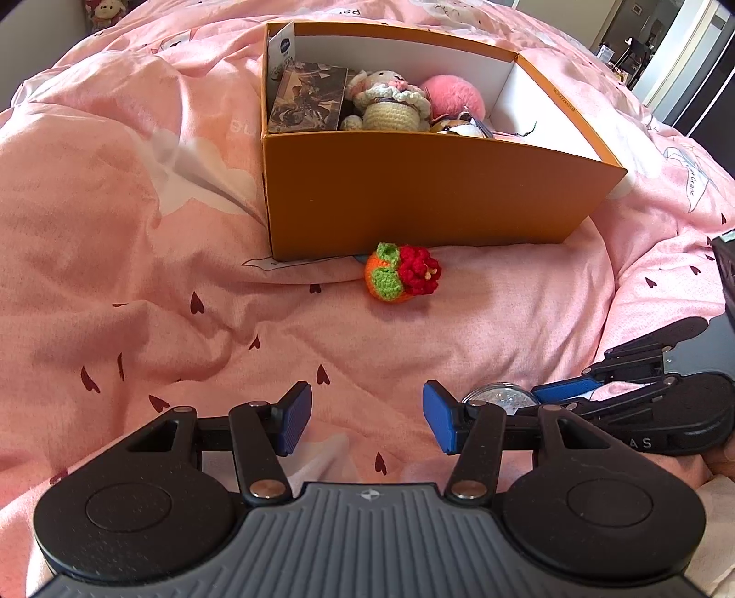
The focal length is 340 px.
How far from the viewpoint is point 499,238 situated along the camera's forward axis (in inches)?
11.19

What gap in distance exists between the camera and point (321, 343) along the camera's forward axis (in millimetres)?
241

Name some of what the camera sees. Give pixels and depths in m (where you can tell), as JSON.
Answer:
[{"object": "dark picture card", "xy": [308, 100], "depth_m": 0.251}, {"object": "pink pompom", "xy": [452, 96], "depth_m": 0.306}, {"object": "crochet doll", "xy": [391, 103], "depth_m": 0.261}, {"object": "mirror", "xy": [499, 394]}]

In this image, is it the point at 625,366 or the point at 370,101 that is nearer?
the point at 625,366

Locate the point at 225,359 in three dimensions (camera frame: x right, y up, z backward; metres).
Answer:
(-0.097, -0.035, -0.217)

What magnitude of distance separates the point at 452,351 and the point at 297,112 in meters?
0.229

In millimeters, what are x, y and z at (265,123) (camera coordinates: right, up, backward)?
(-55, 98, -158)

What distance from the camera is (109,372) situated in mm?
138

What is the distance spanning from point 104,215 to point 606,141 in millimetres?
463

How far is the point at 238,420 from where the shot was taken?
0.089m

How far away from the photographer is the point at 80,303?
0.135 metres

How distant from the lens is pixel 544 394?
0.218m

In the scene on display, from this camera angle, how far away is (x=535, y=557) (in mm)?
39

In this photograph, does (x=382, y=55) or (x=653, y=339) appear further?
(x=382, y=55)

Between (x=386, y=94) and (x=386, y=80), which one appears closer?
(x=386, y=94)

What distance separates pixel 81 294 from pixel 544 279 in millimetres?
343

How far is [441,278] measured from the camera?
0.264m

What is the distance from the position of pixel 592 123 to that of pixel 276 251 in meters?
0.366
